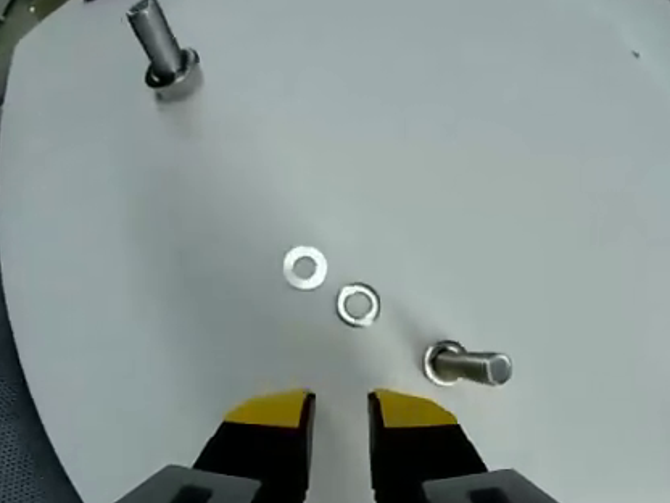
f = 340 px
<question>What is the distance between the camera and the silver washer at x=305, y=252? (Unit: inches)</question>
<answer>From the viewpoint of this photo, the silver washer at x=305, y=252 is 6.1 in away.</answer>
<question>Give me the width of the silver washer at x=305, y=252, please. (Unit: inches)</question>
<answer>A gripper closing on the silver washer at x=305, y=252 needs an opening of about 0.7 in.</answer>
